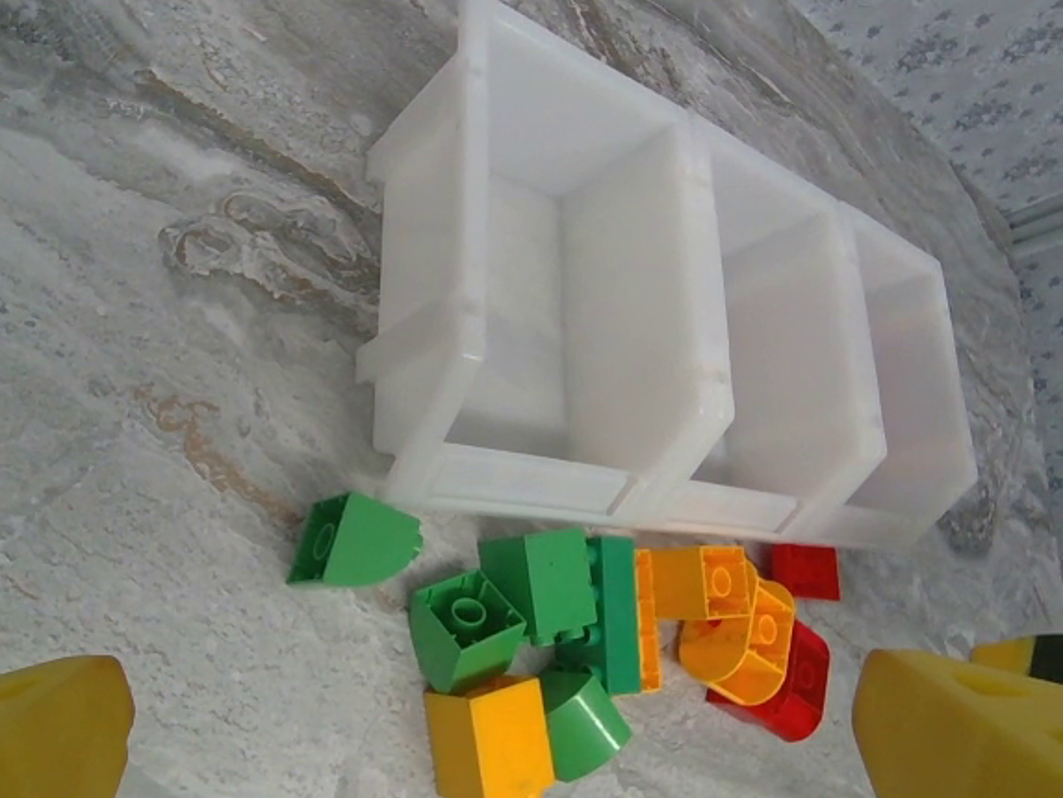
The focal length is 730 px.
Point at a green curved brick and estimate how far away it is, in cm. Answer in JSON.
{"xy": [355, 542], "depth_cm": 23.9}
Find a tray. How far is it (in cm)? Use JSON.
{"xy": [644, 273], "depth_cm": 31.4}
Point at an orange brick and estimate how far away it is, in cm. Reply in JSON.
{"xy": [488, 741], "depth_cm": 25.1}
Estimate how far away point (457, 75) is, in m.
0.25
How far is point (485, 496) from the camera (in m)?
0.27
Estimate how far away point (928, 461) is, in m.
0.43
